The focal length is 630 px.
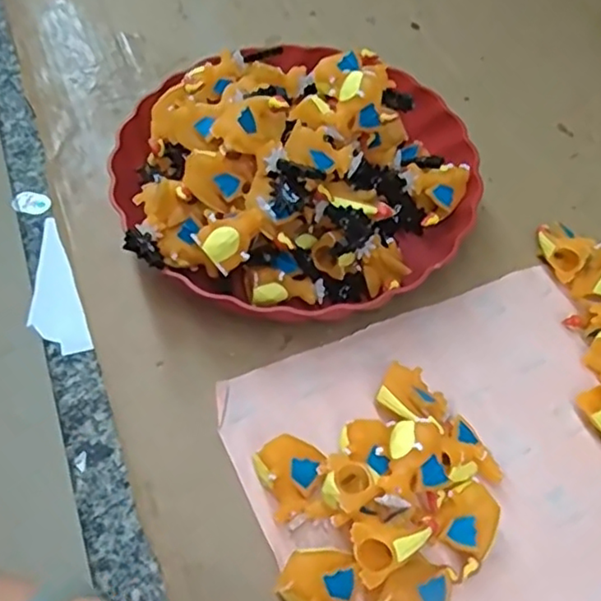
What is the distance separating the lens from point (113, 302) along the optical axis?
0.424 m

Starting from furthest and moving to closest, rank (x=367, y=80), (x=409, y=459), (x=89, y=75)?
(x=89, y=75) > (x=367, y=80) > (x=409, y=459)

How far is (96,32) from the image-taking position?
0.579m

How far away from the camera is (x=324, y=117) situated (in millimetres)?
405

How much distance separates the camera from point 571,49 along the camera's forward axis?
593 millimetres

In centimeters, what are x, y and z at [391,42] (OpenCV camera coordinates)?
(8.5, -24.0, 59.3)

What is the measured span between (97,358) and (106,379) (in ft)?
0.059

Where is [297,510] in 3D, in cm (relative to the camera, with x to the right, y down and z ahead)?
(-0.2, 11.1, 33.2)

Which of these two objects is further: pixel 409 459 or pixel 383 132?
pixel 383 132

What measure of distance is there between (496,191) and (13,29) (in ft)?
1.499

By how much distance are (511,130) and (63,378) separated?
39.1 cm

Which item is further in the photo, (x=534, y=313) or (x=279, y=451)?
(x=534, y=313)

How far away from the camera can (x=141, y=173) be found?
16.48 inches

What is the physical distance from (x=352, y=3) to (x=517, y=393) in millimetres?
423

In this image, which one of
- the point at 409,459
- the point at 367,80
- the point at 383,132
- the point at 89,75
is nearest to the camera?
the point at 409,459

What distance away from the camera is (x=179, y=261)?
0.396m

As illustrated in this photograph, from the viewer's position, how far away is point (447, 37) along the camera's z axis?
0.592 metres

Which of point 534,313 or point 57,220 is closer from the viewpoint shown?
point 534,313

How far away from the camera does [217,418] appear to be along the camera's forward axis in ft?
1.217

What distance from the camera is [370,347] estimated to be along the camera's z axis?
40.4 centimetres

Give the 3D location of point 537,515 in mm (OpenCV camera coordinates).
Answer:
(131, 119, 344)

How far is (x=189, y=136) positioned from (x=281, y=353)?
0.148 metres

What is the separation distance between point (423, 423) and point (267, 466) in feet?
0.275
